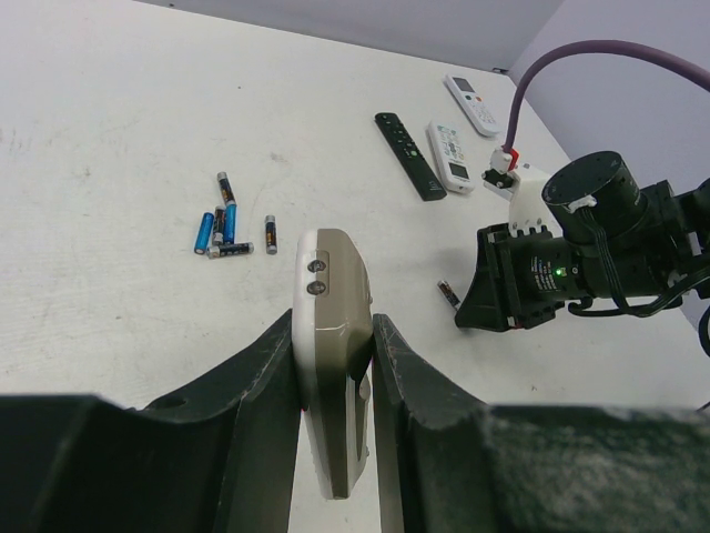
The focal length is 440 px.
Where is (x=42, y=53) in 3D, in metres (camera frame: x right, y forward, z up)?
(-0.313, 0.435, 0.219)

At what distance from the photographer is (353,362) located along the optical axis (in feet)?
0.387

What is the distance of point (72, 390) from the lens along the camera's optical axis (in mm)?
298

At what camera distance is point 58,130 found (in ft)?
1.304

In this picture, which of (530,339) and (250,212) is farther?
(530,339)

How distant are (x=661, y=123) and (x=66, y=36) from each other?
87.2cm

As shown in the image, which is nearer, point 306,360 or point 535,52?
point 306,360

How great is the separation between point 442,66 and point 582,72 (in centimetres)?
27.8

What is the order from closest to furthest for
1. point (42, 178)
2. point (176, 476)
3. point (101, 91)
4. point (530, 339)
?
point (176, 476)
point (42, 178)
point (101, 91)
point (530, 339)

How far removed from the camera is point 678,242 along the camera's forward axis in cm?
29.6

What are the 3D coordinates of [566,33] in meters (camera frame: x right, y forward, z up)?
(0.422, 0.851, 0.469)

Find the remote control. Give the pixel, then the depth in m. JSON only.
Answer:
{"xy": [334, 278], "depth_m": 0.121}

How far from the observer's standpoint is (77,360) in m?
0.309

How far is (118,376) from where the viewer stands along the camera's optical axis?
314 mm

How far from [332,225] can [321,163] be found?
0.093 meters

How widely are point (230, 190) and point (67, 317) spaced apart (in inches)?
7.31

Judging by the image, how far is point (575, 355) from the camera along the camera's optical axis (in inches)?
21.27

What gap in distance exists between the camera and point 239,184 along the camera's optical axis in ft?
1.495
